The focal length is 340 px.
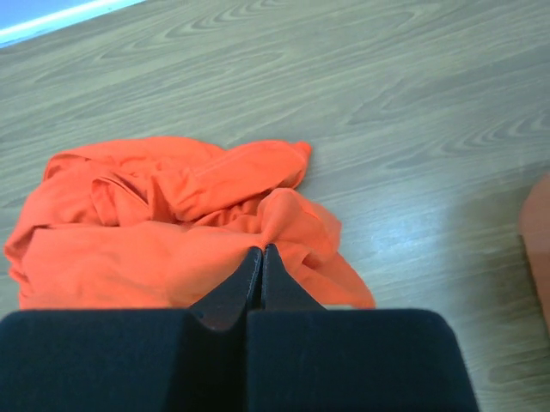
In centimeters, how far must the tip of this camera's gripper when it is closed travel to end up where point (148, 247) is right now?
18.6

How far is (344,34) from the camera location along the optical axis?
0.384 meters

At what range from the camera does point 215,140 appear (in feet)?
1.263

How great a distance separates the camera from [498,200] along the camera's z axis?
1.057 feet

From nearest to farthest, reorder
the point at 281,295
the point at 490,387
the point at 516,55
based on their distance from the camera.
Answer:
the point at 281,295
the point at 490,387
the point at 516,55

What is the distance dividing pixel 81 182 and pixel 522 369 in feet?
1.522

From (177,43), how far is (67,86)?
0.158m

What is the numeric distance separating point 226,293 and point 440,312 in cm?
28.7

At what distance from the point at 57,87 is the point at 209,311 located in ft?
1.605

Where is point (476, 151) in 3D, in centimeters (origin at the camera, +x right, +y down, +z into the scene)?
(19.9, -5.6, 33.4)

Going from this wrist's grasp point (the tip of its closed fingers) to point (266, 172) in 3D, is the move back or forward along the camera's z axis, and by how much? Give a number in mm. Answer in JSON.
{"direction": "forward", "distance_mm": 186}

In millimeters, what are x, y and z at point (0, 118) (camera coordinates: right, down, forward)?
(-369, -120, 445)

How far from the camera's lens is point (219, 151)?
0.376 metres

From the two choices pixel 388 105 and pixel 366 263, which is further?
pixel 388 105

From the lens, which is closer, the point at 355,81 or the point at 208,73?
the point at 355,81

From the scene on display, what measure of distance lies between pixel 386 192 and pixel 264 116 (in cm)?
15.8

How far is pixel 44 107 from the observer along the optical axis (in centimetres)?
43.6

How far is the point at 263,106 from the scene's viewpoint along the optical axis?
383 millimetres

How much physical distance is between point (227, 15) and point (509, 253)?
0.411 m

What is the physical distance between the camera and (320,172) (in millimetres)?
357

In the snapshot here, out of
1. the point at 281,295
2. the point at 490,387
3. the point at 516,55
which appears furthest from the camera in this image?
the point at 516,55

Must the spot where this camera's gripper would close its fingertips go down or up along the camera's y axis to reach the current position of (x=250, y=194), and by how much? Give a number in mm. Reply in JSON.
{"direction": "up", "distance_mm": 33}

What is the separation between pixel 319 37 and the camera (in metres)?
0.388

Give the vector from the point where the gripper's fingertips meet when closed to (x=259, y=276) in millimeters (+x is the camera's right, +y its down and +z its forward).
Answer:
(0, 2, -41)

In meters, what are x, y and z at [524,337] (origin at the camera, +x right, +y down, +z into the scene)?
(0.221, 0.116, 0.297)

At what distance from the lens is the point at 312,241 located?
0.226m
